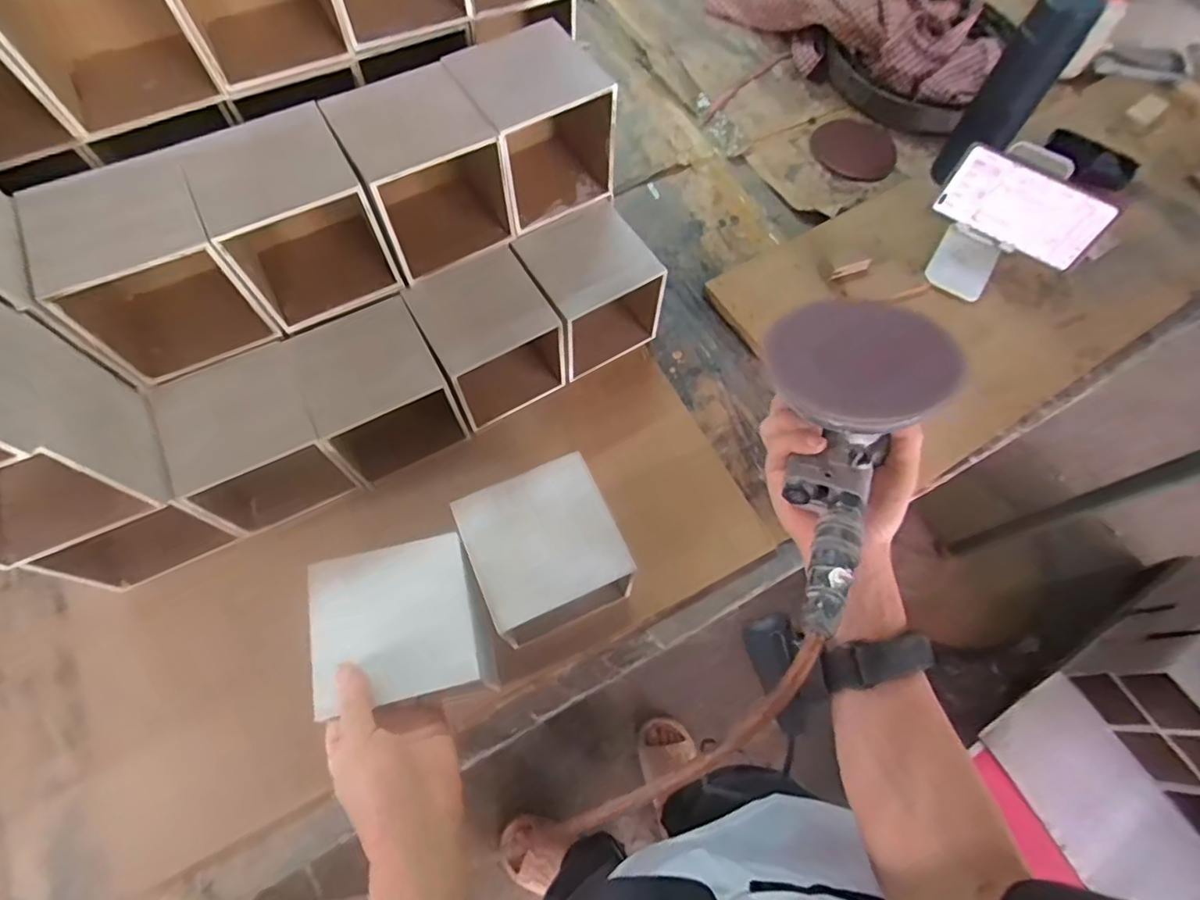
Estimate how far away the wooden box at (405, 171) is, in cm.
51.1
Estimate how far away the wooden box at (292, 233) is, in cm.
48.7
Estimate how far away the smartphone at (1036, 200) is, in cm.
61.4
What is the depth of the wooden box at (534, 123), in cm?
53.7
